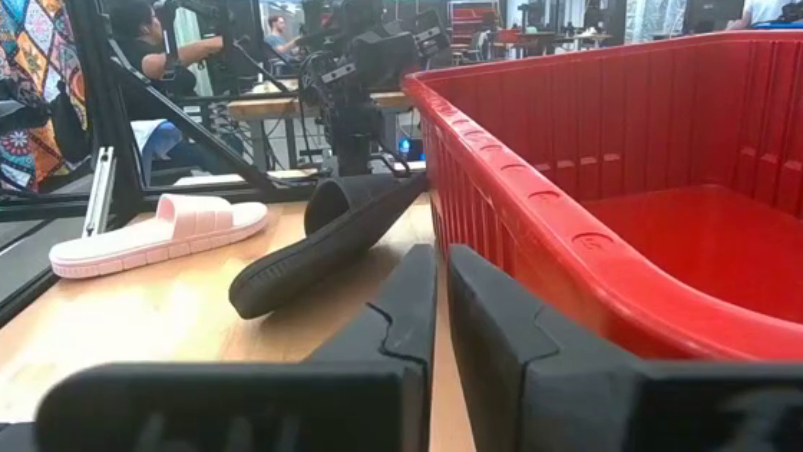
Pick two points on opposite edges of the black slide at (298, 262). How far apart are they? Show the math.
True size ≈ 21.1 cm
Edges: (244, 317), (386, 175)
Size in the image = √((386 - 244)² + (317 - 175)²) = 201 px
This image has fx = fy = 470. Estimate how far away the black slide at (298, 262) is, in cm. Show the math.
Distance = focal length × true size / size in the image = 470 × 21.1 / 201 = 49.3 cm
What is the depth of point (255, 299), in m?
0.408
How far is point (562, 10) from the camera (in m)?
5.216
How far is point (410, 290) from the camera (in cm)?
7.8
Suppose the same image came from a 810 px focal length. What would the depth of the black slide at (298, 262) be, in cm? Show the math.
Distance = focal length × true size / size in the image = 810 × 21.1 / 201 = 85.0 cm
